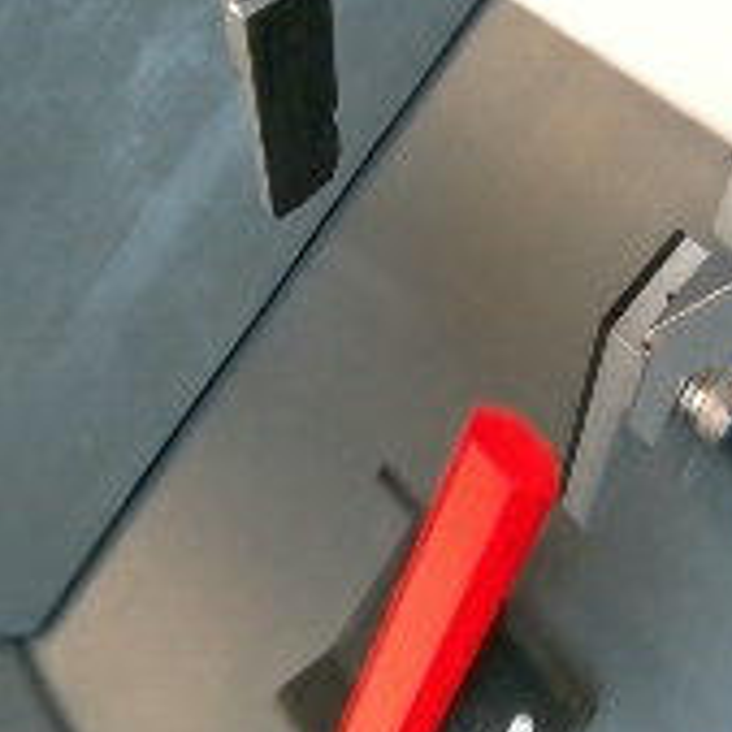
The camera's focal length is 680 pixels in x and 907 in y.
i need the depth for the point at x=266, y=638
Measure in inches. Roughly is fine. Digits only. 15
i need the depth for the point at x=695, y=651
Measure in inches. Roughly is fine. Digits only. 12
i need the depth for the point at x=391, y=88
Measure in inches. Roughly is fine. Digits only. 18
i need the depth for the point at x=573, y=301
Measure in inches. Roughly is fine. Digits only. 15
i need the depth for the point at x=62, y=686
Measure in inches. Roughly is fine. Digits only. 17
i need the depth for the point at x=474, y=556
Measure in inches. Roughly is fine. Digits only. 10
